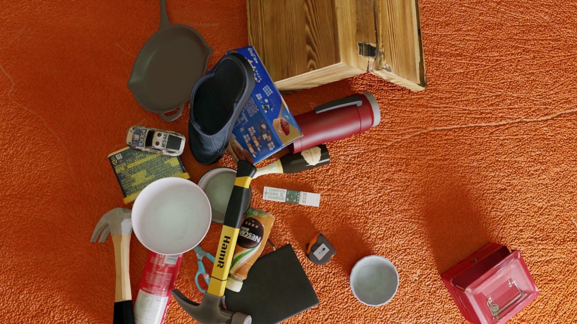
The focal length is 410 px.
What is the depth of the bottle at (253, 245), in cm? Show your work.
Endpoints: (262, 210), (232, 290)
Physical size ≈ 17.4 cm
Size in the image = √((262 − 232)² + (290 − 210)²) = 85 px
Distance = focal length × physical size / size in the image = 410 × 17.4 / 85 = 83.9 cm
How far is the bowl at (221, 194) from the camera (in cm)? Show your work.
Endpoints: (204, 173), (223, 222)
Physical size ≈ 10.9 cm
Size in the image = √((223 − 204)² + (222 − 173)²) = 53 px
Distance = focal length × physical size / size in the image = 410 × 10.9 / 53 = 84.3 cm
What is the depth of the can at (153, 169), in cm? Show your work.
Endpoints: (119, 184), (180, 157)
Physical size ≈ 13.8 cm
Size in the image = √((180 − 119)² + (184 − 157)²) = 67 px
Distance = focal length × physical size / size in the image = 410 × 13.8 / 67 = 84.4 cm
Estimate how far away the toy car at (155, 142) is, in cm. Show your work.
Endpoints: (126, 135), (184, 146)
Physical size ≈ 11.4 cm
Size in the image = √((184 − 126)² + (146 − 135)²) = 59 px
Distance = focal length × physical size / size in the image = 410 × 11.4 / 59 = 79.2 cm
